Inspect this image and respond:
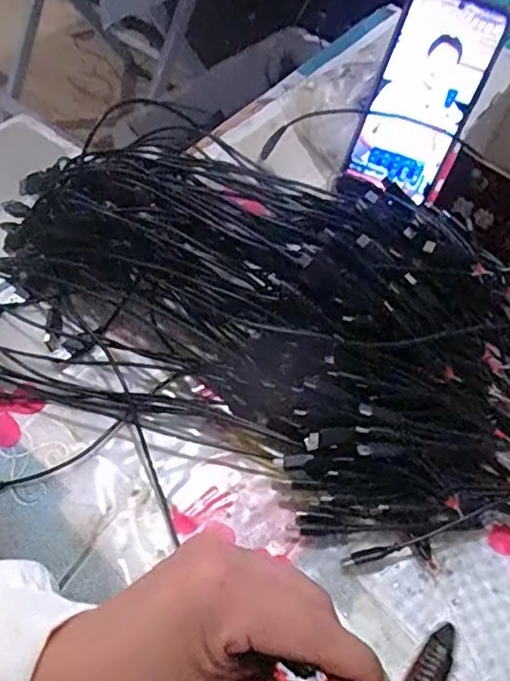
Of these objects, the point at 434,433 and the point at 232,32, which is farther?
the point at 232,32

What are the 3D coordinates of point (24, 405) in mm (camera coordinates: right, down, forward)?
(-164, 46, 416)

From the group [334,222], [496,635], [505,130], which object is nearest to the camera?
[496,635]

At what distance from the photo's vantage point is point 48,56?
4.681ft

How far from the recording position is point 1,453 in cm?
39.5

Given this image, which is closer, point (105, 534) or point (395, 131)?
point (105, 534)

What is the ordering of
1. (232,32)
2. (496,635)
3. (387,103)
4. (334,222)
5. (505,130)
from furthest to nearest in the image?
(232,32), (505,130), (387,103), (334,222), (496,635)

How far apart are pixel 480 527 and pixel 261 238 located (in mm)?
231

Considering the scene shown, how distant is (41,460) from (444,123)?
15.25 inches

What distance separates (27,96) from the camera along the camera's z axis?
1.463 m

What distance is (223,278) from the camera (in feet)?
1.327

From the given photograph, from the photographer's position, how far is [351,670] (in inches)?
8.64

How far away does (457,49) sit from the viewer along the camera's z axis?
1.474ft

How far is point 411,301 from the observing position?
0.388m

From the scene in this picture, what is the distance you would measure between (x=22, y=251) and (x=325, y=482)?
0.306m

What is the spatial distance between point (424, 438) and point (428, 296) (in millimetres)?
92

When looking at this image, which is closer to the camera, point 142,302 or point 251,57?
point 142,302

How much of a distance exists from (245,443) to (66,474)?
122 millimetres

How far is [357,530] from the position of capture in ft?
1.219

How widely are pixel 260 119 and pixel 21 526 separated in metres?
0.434

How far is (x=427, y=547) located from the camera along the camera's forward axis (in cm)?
37.0

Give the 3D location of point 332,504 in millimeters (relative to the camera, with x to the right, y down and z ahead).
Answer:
(49, 103, 373)

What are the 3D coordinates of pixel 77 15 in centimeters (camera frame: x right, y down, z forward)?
(-41.5, -75.8, 139.5)
